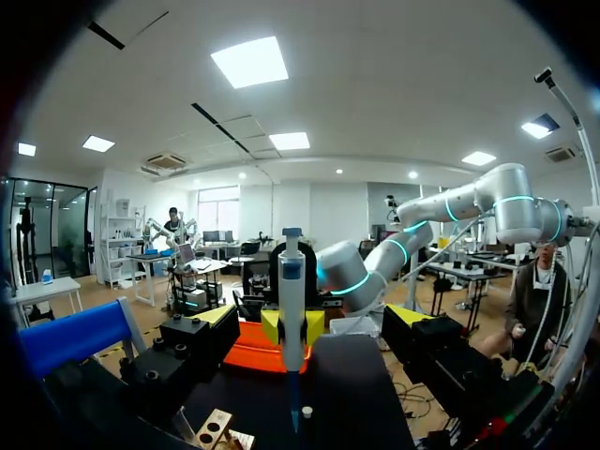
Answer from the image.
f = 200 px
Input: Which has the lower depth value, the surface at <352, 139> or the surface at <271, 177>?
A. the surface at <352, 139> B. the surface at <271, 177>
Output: A.
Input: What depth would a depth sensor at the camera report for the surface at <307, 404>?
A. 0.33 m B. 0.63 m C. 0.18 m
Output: A.
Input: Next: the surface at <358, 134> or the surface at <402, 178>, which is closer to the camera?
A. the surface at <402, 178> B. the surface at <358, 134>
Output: B.
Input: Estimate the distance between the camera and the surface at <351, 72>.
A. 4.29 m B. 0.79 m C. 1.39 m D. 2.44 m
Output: C.
